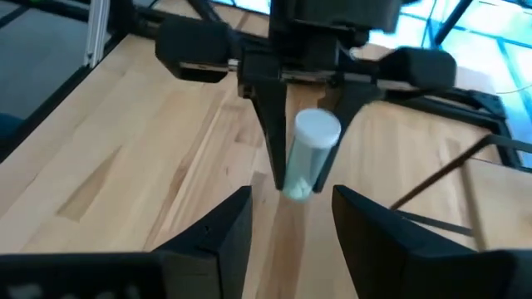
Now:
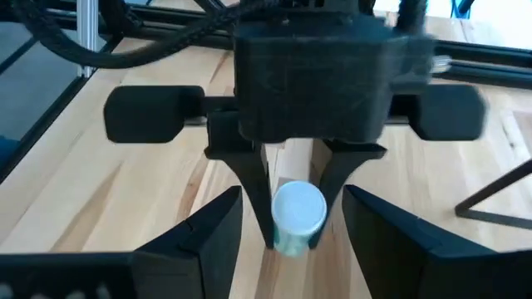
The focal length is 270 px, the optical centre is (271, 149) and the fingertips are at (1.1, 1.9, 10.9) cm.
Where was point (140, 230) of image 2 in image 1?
[130, 211]
